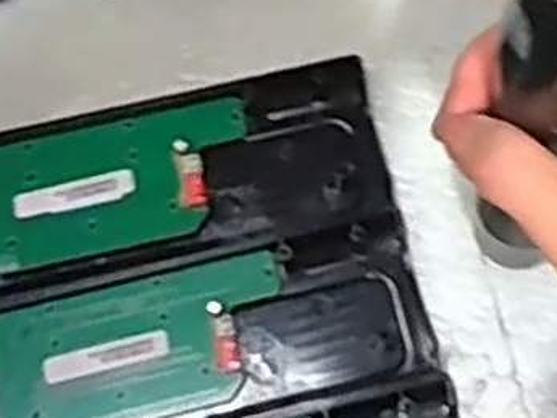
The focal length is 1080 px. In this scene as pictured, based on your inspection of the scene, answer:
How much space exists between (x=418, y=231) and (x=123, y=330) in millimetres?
127

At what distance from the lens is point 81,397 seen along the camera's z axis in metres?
0.433

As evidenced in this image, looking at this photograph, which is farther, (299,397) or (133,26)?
(133,26)

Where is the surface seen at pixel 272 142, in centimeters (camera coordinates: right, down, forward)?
(-0.3, -2.8, 45.7)

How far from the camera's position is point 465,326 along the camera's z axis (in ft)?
1.442

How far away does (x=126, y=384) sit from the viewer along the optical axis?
434 millimetres

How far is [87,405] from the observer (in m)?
0.432

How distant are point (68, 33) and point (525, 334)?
0.780 ft

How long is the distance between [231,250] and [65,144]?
83mm

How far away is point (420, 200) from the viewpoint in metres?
0.456

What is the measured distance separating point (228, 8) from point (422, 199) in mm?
123

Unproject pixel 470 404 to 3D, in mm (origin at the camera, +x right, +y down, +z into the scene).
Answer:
(76, 76, 432)

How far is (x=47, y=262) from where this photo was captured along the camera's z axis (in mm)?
450

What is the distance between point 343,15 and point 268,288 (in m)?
0.133

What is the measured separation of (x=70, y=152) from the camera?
1.491 feet

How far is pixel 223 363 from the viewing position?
43.2 cm

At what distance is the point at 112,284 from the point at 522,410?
17.1cm

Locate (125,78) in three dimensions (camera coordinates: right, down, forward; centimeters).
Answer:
(-6.9, -5.9, 48.3)

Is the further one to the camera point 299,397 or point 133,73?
point 133,73

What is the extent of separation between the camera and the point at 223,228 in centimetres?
45.3
